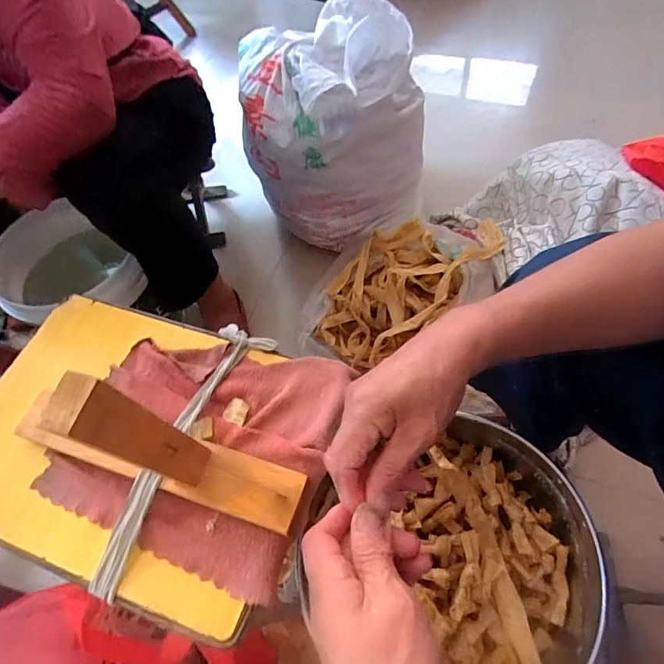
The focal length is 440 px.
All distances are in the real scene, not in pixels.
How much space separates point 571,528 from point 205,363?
41.1 centimetres

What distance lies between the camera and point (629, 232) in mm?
327

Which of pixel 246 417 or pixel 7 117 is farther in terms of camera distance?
pixel 7 117

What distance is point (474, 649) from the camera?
1.372 feet

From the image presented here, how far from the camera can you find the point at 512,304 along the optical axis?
0.30 meters

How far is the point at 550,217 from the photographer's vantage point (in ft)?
2.67

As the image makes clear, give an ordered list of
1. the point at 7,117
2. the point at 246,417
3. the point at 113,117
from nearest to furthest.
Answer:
1. the point at 246,417
2. the point at 7,117
3. the point at 113,117

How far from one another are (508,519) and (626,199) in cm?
64.2

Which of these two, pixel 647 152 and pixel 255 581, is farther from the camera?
pixel 647 152

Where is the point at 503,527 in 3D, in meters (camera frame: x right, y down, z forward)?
(0.188, 0.214, 0.460)

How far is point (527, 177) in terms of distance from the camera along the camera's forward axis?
0.90m

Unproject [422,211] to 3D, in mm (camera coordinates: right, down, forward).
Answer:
(215, -282, 1040)

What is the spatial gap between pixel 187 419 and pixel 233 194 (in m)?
0.95

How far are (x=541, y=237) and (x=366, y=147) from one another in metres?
0.35

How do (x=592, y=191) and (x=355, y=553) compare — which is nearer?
(x=355, y=553)

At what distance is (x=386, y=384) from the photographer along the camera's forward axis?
281mm

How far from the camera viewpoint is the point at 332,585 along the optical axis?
0.763ft

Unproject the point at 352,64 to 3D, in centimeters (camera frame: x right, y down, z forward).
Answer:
(3.5, -44.8, 76.2)

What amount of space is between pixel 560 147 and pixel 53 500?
3.395ft

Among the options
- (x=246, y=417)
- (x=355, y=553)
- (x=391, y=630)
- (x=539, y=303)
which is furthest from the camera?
(x=246, y=417)

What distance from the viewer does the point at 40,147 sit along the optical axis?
553 millimetres

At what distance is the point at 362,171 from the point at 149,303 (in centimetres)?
46.2

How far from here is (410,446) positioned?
278 mm
